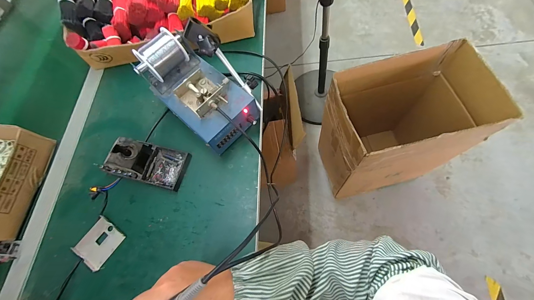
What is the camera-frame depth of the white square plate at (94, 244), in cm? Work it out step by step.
Opposite edges: (116, 227), (83, 262)
Actual size across the line of sight ≈ 8.4 cm
Size in the image = √((116 - 83)² + (262 - 227)²) = 48 px
Focal length ≈ 230 px
Depth = focal length · actual size / size in the image = 230 · 8.4 / 48 = 40.2 cm
